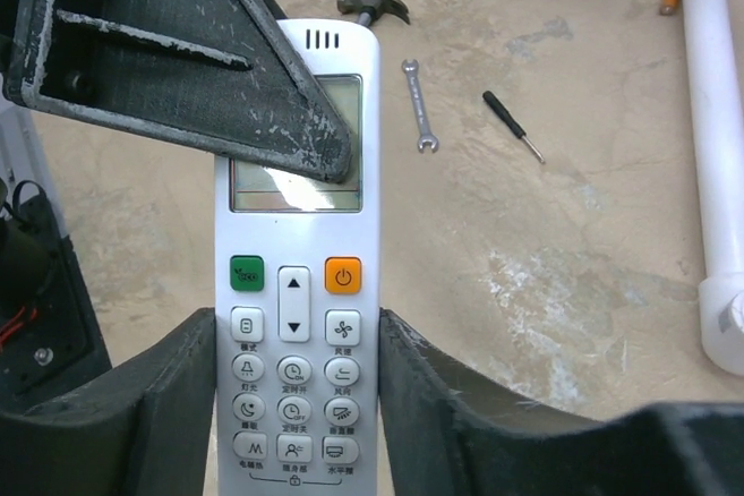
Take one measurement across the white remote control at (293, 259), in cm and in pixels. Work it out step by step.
Actual size ~ 4.4 cm
Endpoints: (215, 259), (379, 259)
Size in pixels = 379 - 215 = 164 px
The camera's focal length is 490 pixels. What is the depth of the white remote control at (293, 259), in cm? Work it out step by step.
Depth = focal length * actual size / size in pixels = 490 * 4.4 / 164 = 13.1 cm
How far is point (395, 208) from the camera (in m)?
0.37
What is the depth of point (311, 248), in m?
0.13
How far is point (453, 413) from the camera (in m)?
0.07
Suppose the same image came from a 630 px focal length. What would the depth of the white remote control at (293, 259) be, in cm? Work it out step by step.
Depth = focal length * actual size / size in pixels = 630 * 4.4 / 164 = 16.9 cm
